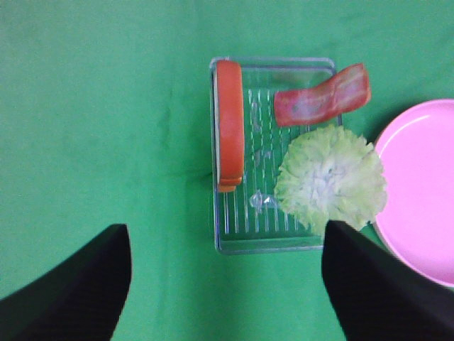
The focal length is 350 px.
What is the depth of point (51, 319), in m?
0.068
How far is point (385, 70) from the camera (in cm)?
43.4
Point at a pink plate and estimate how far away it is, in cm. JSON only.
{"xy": [413, 225], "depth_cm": 40.0}
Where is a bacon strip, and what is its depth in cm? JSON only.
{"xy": [344, 92], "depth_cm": 35.1}
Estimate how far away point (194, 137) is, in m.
0.385
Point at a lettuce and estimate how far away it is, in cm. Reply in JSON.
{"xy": [330, 179], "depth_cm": 35.9}
